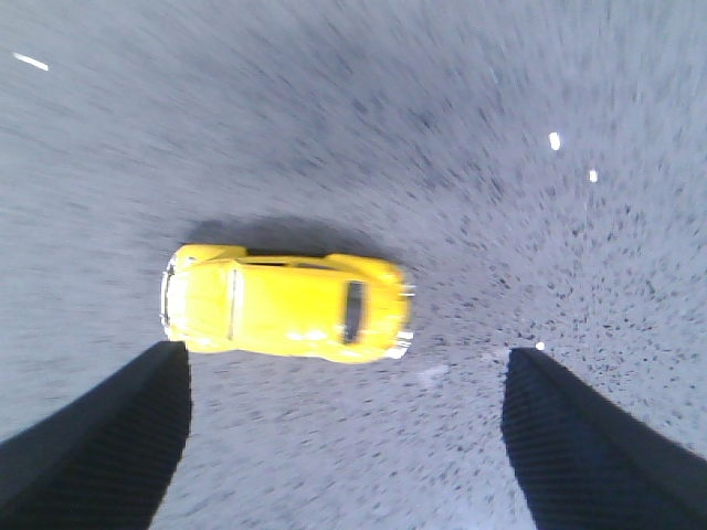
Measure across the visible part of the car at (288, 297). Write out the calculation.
Actual span ≈ 4.2 cm
Endpoints: (284, 355), (291, 255)
Apparent span = √((291 − 284)² + (355 − 255)²) = 100 px
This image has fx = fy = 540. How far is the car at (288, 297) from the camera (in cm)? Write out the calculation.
Depth = focal length × actual span ÷ apparent span = 540 × 4.2 ÷ 100 = 22.7 cm
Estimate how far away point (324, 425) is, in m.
0.255
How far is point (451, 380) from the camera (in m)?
0.250
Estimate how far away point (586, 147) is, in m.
0.244
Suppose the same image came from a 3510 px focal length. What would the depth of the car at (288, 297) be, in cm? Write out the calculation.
Depth = focal length × actual span ÷ apparent span = 3510 × 4.2 ÷ 100 = 147.4 cm
